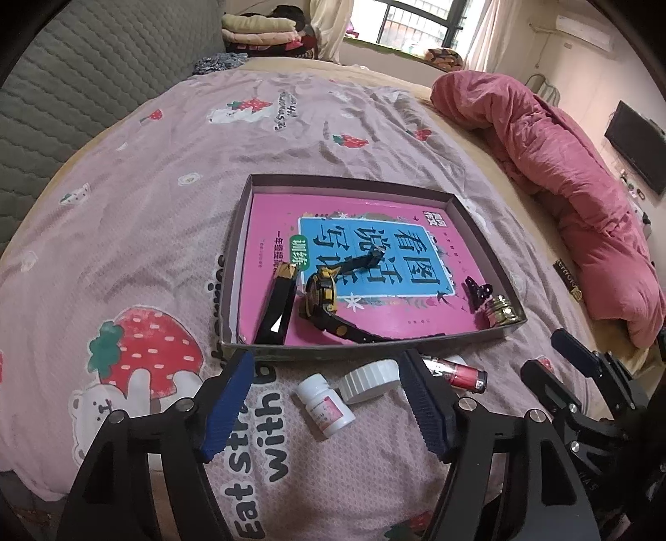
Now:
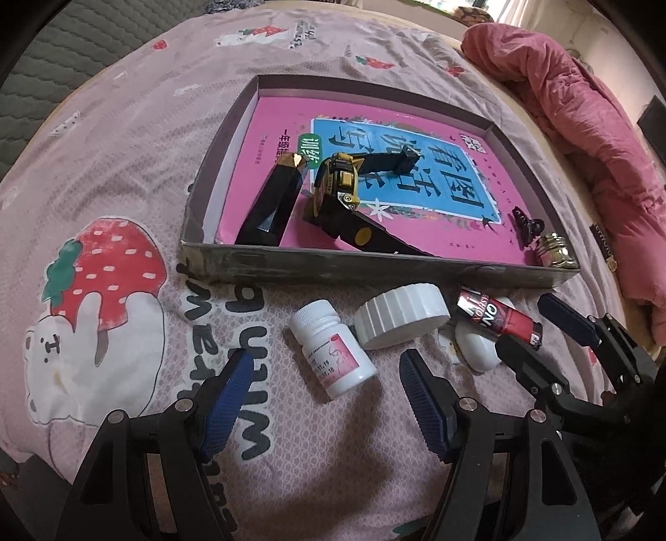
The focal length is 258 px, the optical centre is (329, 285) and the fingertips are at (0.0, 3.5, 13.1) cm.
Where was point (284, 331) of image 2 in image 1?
[291, 395]
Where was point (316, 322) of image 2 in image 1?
[314, 389]
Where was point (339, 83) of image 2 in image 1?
[319, 179]
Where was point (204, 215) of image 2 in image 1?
[229, 317]
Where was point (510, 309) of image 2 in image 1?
[457, 365]
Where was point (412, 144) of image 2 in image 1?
[380, 235]
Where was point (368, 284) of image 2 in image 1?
[348, 359]
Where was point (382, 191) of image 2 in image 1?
[356, 285]
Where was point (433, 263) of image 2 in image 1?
[392, 345]
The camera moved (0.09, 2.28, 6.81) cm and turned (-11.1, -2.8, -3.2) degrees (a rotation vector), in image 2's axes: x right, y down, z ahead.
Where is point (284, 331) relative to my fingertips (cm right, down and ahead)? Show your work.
Same point in image 1: (291, 395)
Lens distortion: too large to triangulate
Depth ≈ 13.6 cm
Right of the camera = (x - centre x) × depth / focal length = (284 - 329) × 13.6 / 258 = -2.4 cm
Down from the camera = (y - centre y) × depth / focal length = (331 - 285) × 13.6 / 258 = 2.4 cm
From the fingertips = (right, down, depth) - fingertips = (-2.4, 2.4, 13.6) - (0.0, 3.5, 13.1) = (-2.4, -1.1, 0.5) cm
Between the fingers? maybe
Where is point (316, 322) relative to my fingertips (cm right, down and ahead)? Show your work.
Same point in image 1: (314, 389)
Lens distortion: too large to triangulate
Depth ≈ 12.4 cm
Right of the camera = (x - centre x) × depth / focal length = (316 - 329) × 12.4 / 258 = -0.6 cm
Down from the camera = (y - centre y) × depth / focal length = (322 - 285) × 12.4 / 258 = 1.8 cm
From the fingertips = (right, down, depth) - fingertips = (-0.6, 1.8, 12.4) - (0.0, 3.5, 13.1) = (-0.6, -1.7, -0.7) cm
Between the fingers? maybe
